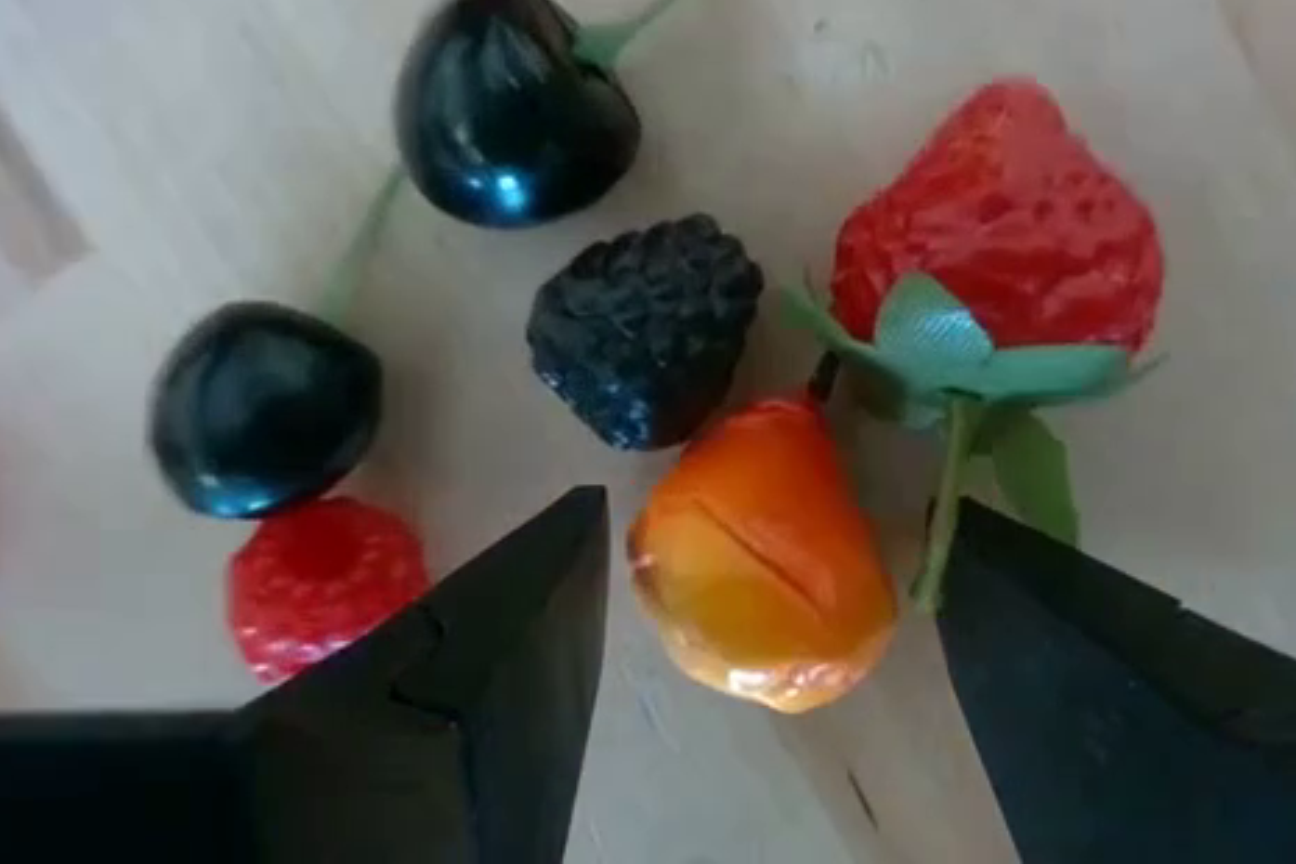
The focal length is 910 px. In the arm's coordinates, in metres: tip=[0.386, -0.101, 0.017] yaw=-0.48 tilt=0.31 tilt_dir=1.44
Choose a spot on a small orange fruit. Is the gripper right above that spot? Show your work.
Small orange fruit: at (756, 583)
Spot straight below the gripper: (771, 528)
Error right in the image ≈ -0.001 m
Error up in the image ≈ 0.000 m
Image right, in the arm's axes = (cos(yaw), sin(yaw)) = (cos(-0.48), sin(-0.48)) = (0.887, -0.462)
Image up, in the arm's axes = (-sin(yaw), cos(yaw)) = (0.462, 0.887)
Move = error right * image right + error up * image up = -0.001 * (0.887, -0.462) + 0.000 * (0.462, 0.887) = (-0.001, 0.000) m
Target = tip + move = (0.386, -0.101) + (-0.001, 0.000) = (0.385, -0.101) m
Length of the move = sqrt((-0.001)^2 + 0.000^2) = 0.001 m
Lined up (within 0.02 m)? 0.001 < 0.02, so yes
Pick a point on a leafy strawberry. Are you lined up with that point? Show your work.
Leafy strawberry: at (1004, 229)
Spot straight below the gripper: (771, 528)
Error right in the image ≈ 0.021 m
Error up in the image ≈ 0.033 m
Image right, in the arm's axes = (cos(yaw), sin(yaw)) = (cos(-0.48), sin(-0.48)) = (0.887, -0.462)
Image up, in the arm's axes = (-sin(yaw), cos(yaw)) = (0.462, 0.887)
Move = error right * image right + error up * image up = 0.021 * (0.887, -0.462) + 0.033 * (0.462, 0.887) = (0.034, 0.020) m
Target = tip + move = (0.386, -0.101) + (0.034, 0.020) = (0.420, -0.081) m
Length of the move = sqrt(0.034^2 + 0.020^2) = 0.039 m
Lined up (within 0.02 m)? 0.039 >= 0.02, so no
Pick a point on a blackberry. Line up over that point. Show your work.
Blackberry: at (645, 327)
Spot straight below the gripper: (771, 528)
Error right in the image ≈ -0.013 m
Error up in the image ≈ 0.025 m
Image right, in the arm's axes = (cos(yaw), sin(yaw)) = (cos(-0.48), sin(-0.48)) = (0.887, -0.462)
Image up, in the arm's axes = (-sin(yaw), cos(yaw)) = (0.462, 0.887)
Move = error right * image right + error up * image up = -0.013 * (0.887, -0.462) + 0.025 * (0.462, 0.887) = (0.000, 0.028) m
Target = tip + move = (0.386, -0.101) + (0.000, 0.028) = (0.386, -0.073) m
Length of the move = sqrt(0.000^2 + 0.028^2) = 0.028 m
Lined up before moving (within 0.02 m)? 0.028 >= 0.02, so no
